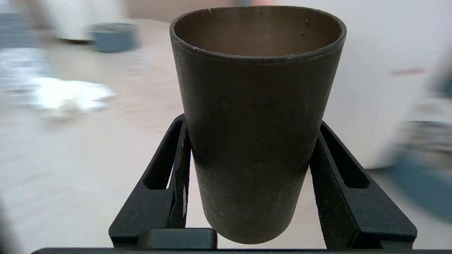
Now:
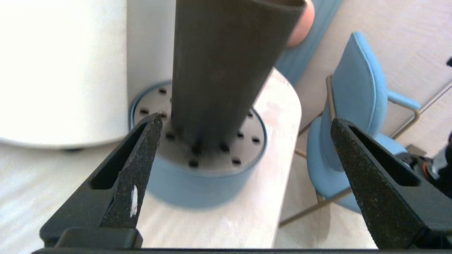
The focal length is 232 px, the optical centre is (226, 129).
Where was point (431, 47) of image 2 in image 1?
out of view
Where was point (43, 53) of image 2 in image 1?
[359, 98]
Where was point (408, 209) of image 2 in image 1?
on the gripper
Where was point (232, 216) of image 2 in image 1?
out of view
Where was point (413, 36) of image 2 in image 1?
out of view
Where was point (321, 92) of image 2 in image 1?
out of view
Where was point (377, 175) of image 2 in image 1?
on the gripper
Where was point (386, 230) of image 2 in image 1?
on the gripper
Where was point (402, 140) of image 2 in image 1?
out of view
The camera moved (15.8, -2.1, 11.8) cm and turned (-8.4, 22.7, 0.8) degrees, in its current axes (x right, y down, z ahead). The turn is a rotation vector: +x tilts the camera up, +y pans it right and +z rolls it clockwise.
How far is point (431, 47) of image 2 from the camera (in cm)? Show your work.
Same point in image 1: out of view, so can't triangulate
Depth by eye ≈ 99.2 cm
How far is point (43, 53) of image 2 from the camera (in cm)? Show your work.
Same point in image 1: (359, 98)
Lens distortion: small
Without the rotation = (359, 98) rotated by (8.4, -22.7, -0.8) degrees = (256, 67)
Parallax in x = 256 - 43 = 213 px
Pixels from centre = 256 - 226 = 30 px
Depth = (focal length · move right - pixels from centre · move ahead) / parallax = (232 · 15.8 - 30 · 11.8) / 213 = (3665.6 - 354) / 213 = 3311.6 / 213 = 15.5 cm
